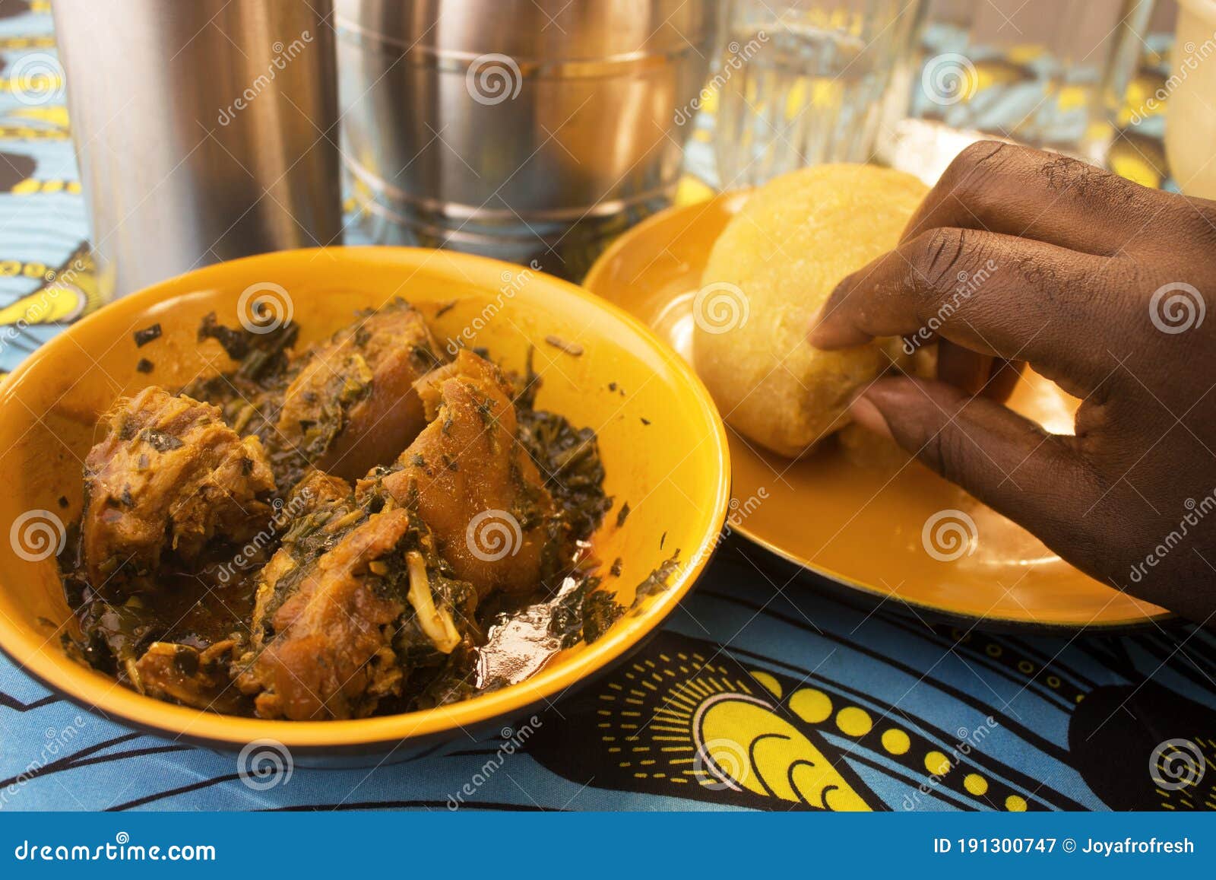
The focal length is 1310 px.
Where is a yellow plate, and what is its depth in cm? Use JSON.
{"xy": [851, 494], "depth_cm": 40.0}
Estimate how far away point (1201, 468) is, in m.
0.33
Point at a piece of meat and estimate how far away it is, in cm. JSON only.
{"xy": [479, 482], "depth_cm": 32.9}
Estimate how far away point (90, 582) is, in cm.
31.7
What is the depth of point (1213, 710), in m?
0.36
